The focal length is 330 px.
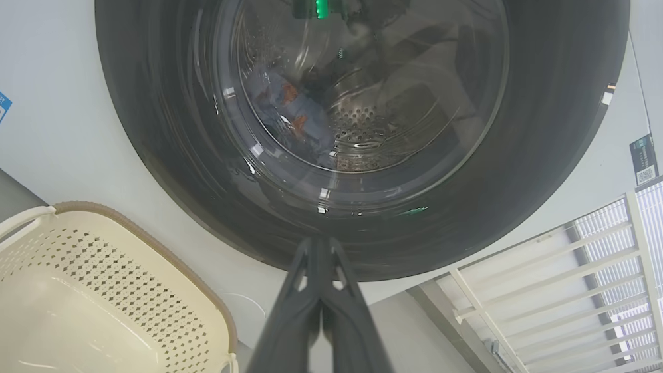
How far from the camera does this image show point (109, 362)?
0.424 m

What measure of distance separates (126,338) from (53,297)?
113 millimetres

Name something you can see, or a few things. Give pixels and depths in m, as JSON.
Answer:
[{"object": "white railing", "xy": [568, 288], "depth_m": 1.666}]

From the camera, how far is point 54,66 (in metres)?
0.346

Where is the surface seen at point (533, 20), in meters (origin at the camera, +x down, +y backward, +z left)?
(-0.144, -0.286, -0.176)

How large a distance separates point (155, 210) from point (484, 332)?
6.586 ft

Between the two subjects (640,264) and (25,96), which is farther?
(640,264)

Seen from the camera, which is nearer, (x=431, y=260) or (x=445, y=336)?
(x=431, y=260)

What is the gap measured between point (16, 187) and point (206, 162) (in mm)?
315

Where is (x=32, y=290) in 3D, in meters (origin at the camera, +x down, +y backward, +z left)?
(0.136, -0.401, 0.393)

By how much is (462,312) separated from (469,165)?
1.702 m

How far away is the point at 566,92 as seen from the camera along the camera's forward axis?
302 mm

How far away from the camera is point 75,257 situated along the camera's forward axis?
0.423 m

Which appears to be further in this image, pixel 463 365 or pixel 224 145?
pixel 463 365

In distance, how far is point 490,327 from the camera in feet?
5.937

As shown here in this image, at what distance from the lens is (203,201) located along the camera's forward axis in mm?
384

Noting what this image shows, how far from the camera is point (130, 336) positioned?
0.463m

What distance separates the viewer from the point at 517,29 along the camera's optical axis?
0.297 metres
